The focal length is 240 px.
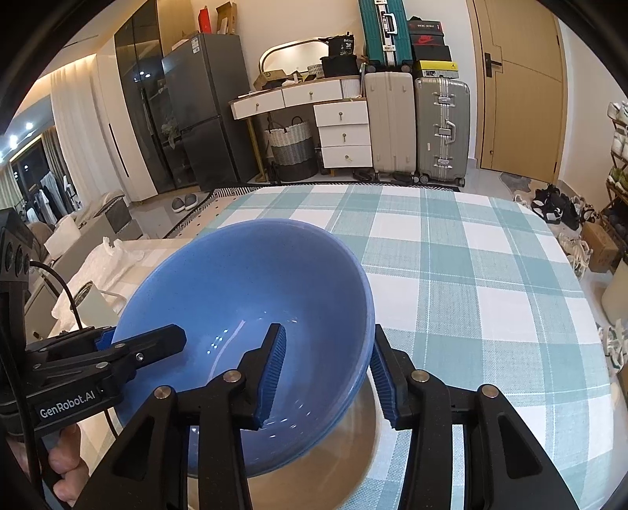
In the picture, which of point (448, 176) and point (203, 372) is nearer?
point (203, 372)

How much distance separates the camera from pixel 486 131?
4.425ft

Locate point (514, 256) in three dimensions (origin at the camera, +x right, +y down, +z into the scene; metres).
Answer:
(0.260, -0.020, 0.257)

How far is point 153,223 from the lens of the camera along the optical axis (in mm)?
1662

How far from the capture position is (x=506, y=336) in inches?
7.18

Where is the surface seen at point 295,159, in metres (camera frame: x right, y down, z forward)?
(-0.208, -0.782, 1.552)

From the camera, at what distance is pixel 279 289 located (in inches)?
7.40

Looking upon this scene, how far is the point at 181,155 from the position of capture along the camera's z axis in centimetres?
174.9

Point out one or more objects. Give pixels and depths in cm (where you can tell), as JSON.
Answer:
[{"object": "beige plate", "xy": [314, 471], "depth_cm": 12.3}, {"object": "cup", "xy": [92, 300]}]

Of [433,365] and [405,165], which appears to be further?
[405,165]

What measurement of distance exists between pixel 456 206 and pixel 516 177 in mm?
1836

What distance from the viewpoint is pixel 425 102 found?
1029mm

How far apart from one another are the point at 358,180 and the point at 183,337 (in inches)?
60.94

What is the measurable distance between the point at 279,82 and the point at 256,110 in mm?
256

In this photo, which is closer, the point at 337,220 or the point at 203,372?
the point at 203,372

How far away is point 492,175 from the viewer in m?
1.452

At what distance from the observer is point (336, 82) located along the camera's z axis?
109.1 cm

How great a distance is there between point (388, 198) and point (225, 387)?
0.406m
